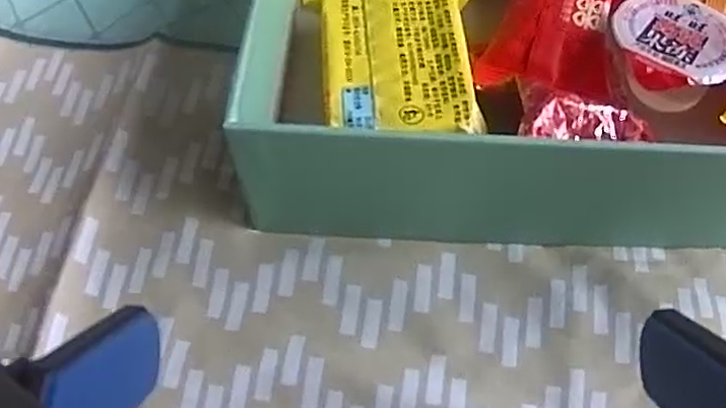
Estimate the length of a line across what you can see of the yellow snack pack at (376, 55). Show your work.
Physical size ~ 5.0 cm
Edges: (322, 57), (467, 54)
Apparent size = sqrt((467 - 322)**2 + (57 - 54)**2) = 145 px
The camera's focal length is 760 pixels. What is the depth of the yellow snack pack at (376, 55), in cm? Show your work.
Distance = focal length * physical size / apparent size = 760 * 5.0 / 145 = 26.2 cm
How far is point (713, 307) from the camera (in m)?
0.227
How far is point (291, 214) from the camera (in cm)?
23.3
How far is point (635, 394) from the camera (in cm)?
21.3
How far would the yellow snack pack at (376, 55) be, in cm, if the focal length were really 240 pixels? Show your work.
Distance = focal length * physical size / apparent size = 240 * 5.0 / 145 = 8.3 cm
